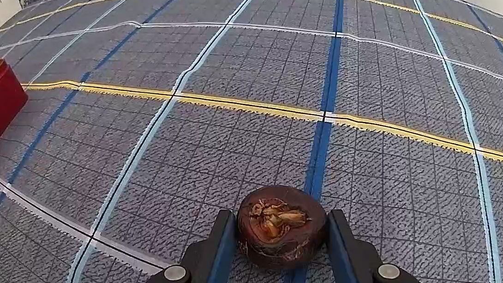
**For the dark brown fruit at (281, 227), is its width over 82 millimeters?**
No.

